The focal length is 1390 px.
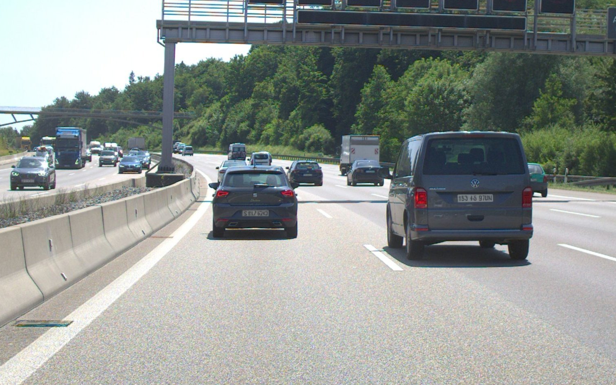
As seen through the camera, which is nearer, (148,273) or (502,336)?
(502,336)

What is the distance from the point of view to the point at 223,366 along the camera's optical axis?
33.9 ft

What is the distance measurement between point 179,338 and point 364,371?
2293 mm

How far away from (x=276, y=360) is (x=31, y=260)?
4783mm

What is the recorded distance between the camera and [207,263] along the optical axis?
67.3ft

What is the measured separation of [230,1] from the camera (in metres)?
54.2

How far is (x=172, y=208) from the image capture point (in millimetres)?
33028

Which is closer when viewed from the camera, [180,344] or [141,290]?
[180,344]

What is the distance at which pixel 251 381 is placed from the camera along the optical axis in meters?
9.70

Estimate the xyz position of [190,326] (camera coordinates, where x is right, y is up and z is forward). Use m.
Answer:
(-1.08, -1.23, 12.84)

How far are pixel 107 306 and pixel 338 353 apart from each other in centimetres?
417

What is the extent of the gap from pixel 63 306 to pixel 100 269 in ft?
12.6

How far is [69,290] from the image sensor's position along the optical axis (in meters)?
16.0

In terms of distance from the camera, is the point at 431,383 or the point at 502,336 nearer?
the point at 431,383

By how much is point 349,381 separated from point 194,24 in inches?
1792

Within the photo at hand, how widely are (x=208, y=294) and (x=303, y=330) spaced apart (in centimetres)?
352

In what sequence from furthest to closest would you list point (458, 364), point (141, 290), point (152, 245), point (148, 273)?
point (152, 245)
point (148, 273)
point (141, 290)
point (458, 364)

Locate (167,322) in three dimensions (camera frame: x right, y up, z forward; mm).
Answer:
(-1347, -1232, 13292)

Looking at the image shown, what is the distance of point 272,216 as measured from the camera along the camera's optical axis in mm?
25782

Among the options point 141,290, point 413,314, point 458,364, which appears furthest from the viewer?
point 141,290

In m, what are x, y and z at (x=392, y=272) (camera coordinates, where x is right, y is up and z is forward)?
(1.15, -1.08, 18.90)

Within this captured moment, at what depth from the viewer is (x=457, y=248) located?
2048 centimetres

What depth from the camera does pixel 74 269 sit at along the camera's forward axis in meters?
16.9
